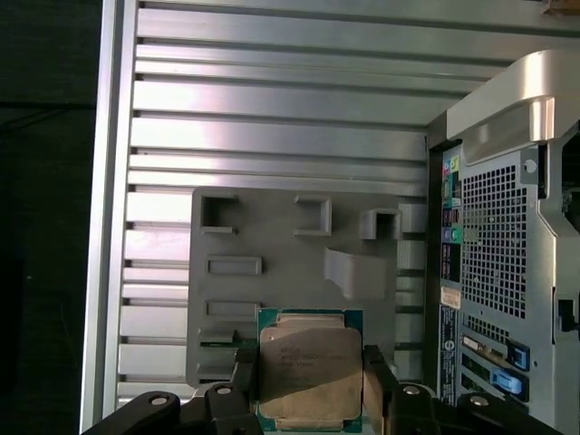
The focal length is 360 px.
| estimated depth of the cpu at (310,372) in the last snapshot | 14.9cm |
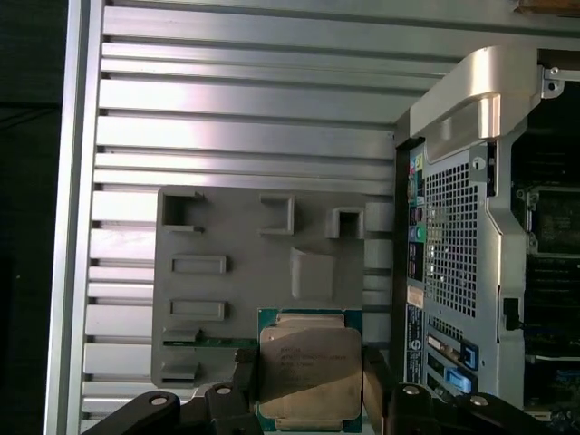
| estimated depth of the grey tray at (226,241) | 37.6cm |
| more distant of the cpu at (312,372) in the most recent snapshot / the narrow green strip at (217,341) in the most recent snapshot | The narrow green strip |
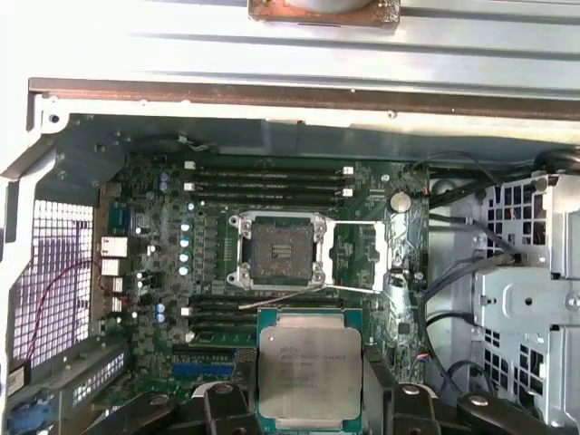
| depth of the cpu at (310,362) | 15.2cm |
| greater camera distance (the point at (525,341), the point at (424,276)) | The point at (424,276) |
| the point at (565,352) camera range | 27.1cm |
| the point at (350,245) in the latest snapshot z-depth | 35.0cm |
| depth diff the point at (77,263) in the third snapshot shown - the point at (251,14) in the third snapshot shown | -8.2cm |
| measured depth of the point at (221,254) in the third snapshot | 34.6cm |
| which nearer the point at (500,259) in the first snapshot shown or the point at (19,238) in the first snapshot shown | The point at (500,259) in the first snapshot shown |
